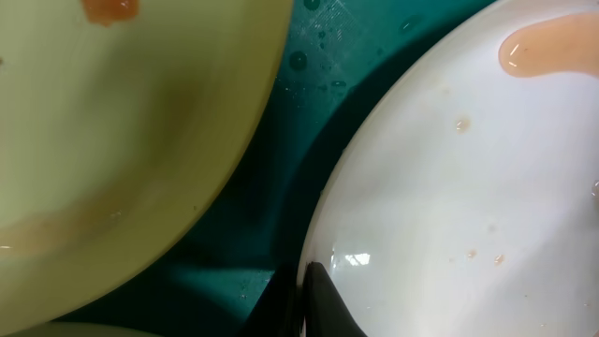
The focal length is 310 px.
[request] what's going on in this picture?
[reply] it's a close-up of a dark gripper tip at the edge of a white plate with orange-brown spots, beside a stained yellow-green plate on a dark teal surface with some droplets on it.
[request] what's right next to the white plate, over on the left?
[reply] a yellow-green plate is to the left of the white one.
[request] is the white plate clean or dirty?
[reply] dirty, with sauce-like spots
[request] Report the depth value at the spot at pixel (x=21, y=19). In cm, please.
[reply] 7.0
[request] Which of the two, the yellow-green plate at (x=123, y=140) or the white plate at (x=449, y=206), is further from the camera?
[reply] white plate
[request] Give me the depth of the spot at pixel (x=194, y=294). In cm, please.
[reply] 10.0
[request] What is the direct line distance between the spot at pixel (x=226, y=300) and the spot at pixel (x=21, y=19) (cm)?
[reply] 9.4
